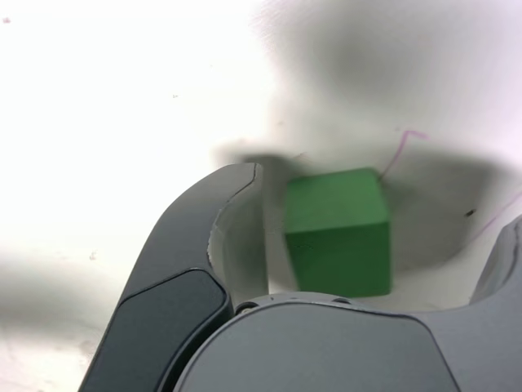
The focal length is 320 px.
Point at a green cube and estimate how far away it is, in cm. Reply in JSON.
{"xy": [336, 214], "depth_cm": 12.4}
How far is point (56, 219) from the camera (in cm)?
18.7
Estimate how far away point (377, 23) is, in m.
0.113
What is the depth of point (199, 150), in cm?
15.0
